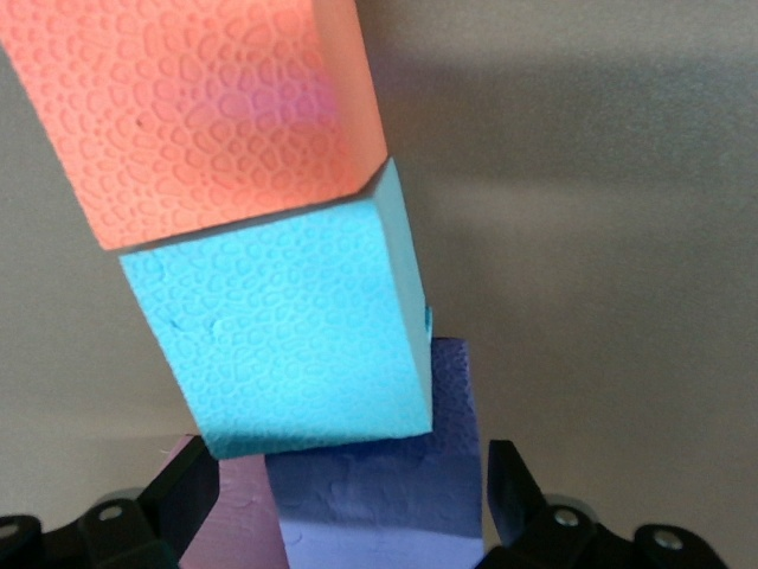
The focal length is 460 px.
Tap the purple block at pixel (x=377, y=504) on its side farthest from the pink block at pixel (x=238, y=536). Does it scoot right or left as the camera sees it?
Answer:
Left
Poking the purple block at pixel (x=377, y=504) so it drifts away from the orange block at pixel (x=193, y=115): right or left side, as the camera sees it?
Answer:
Left
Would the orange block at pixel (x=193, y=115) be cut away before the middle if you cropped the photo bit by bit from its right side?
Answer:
No
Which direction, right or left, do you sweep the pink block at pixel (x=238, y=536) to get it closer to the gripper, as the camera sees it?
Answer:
Right
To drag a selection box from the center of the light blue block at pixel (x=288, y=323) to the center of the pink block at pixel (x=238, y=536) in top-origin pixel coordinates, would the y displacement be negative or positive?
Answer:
Positive
